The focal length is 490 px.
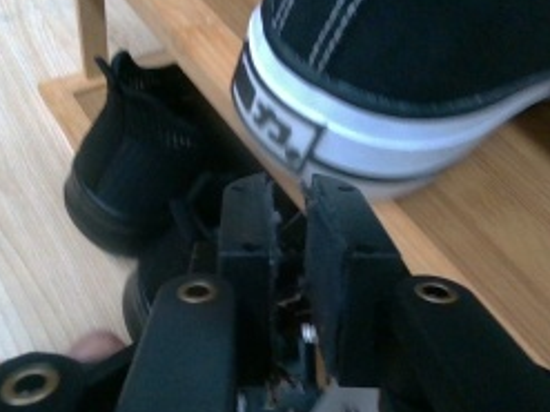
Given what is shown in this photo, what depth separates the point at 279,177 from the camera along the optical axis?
0.125m

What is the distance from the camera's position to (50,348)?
0.887 ft

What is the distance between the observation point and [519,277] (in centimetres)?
14.1

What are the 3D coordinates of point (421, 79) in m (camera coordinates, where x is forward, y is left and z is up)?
(0.109, -0.032, 0.028)

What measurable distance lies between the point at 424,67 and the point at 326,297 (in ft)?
0.183

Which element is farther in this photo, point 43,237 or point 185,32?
point 43,237

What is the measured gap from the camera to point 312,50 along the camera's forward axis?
0.107 meters

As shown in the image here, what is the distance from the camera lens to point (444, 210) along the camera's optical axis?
14.7cm

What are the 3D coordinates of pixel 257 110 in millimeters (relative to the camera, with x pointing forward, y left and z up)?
(123, 5, 24)

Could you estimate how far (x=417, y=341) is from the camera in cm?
6.7

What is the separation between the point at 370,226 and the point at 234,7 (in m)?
0.125

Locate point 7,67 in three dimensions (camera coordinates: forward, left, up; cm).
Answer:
(37.5, 21.8, 11.3)

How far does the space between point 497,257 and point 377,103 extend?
2.52 inches

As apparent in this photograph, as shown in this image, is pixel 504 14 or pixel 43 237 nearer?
pixel 504 14

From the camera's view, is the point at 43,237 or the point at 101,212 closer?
the point at 101,212

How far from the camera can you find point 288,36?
111mm

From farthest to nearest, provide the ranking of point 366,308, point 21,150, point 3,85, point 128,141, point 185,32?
1. point 3,85
2. point 21,150
3. point 128,141
4. point 185,32
5. point 366,308

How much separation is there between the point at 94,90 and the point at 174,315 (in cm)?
35.1

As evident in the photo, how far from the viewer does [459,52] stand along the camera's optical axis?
0.351ft

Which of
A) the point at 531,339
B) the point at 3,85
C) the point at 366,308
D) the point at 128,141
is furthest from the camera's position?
the point at 3,85

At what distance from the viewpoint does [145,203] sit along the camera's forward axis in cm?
26.6

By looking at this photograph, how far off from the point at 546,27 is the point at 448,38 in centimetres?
3.0

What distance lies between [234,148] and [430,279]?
6.98 inches
